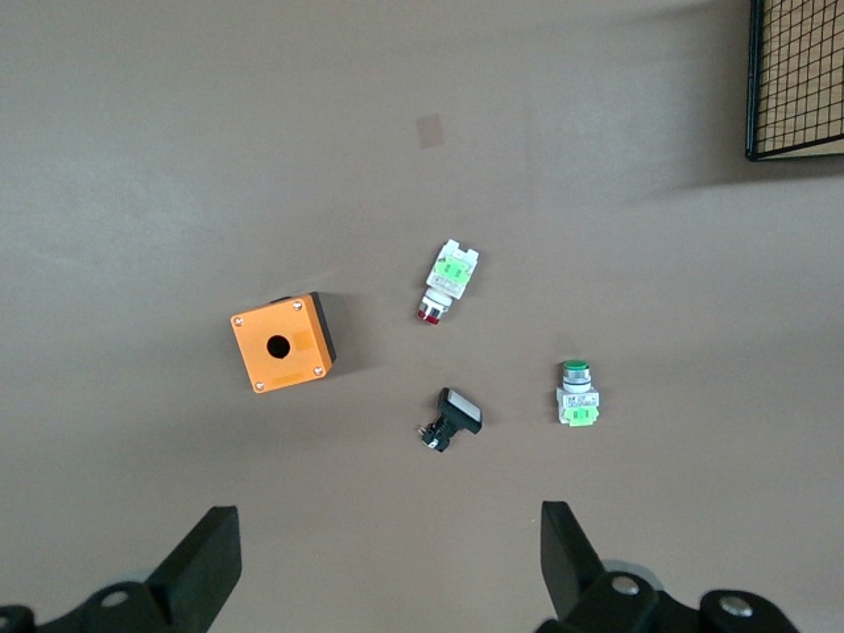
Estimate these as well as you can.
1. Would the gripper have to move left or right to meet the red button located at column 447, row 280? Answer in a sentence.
Relative to my fingers, the red button located at column 447, row 280 is on my right.
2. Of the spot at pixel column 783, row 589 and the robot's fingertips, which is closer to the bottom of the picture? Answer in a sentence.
The spot at pixel column 783, row 589 is nearer the bottom of the picture than the robot's fingertips.
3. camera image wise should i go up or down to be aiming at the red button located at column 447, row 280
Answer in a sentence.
For pointing at the red button located at column 447, row 280, the required shift in the wrist image is up.
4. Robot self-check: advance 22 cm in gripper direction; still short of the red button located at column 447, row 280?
yes
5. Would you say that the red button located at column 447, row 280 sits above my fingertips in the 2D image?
Yes.
